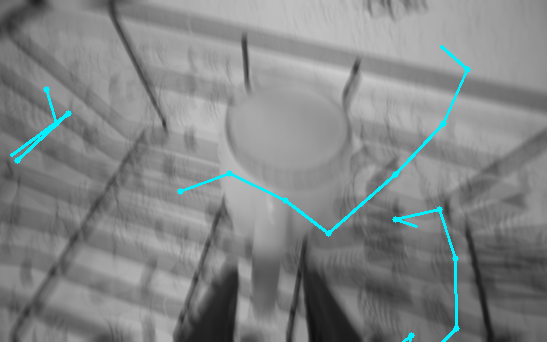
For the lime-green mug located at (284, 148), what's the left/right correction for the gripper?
Looks like 0.5 cm right.
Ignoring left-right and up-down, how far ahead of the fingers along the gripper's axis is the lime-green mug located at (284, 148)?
Approximately 1.3 cm.
